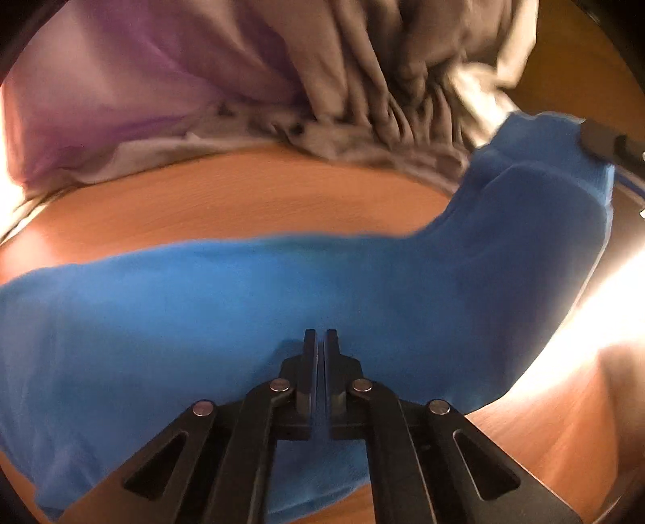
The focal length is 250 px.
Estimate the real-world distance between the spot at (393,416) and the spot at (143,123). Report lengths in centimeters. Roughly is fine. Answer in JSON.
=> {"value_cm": 38}
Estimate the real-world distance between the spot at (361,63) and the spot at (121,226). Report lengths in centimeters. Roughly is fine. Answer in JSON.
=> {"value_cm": 28}
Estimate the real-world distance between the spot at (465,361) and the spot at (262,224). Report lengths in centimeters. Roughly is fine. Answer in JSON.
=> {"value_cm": 18}
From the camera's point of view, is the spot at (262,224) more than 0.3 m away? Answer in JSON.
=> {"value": false}
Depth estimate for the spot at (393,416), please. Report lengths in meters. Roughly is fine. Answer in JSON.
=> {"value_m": 0.06}
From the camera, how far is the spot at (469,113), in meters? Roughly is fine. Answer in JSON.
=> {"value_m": 0.21}
